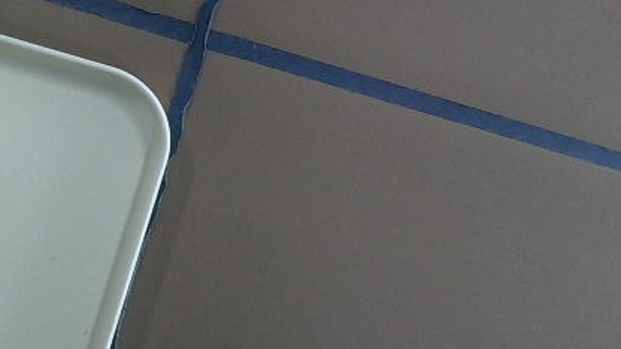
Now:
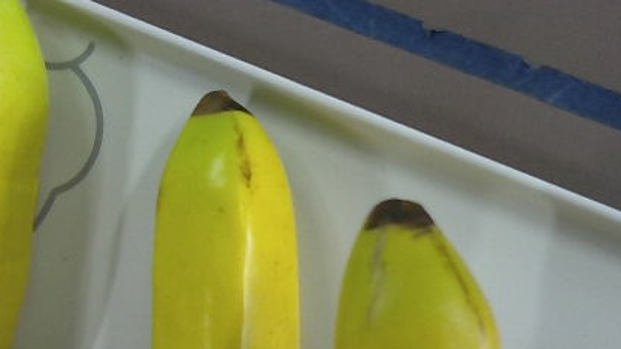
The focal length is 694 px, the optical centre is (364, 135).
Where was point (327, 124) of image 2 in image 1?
out of view
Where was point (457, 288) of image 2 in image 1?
out of view
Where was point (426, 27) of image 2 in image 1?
out of view
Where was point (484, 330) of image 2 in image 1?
out of view
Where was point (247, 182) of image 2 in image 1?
out of view
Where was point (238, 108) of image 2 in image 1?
out of view
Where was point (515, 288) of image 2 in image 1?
out of view
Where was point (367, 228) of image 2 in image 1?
out of view
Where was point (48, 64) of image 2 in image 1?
out of view
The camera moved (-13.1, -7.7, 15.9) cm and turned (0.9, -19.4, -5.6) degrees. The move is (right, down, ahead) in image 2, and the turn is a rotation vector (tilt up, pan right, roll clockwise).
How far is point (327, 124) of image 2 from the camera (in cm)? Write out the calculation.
Match in image 1: out of view, so can't triangulate
Estimated depth ≈ 20.2 cm
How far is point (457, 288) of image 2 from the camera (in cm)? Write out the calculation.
Match in image 1: out of view, so can't triangulate
Estimated depth ≈ 12.7 cm
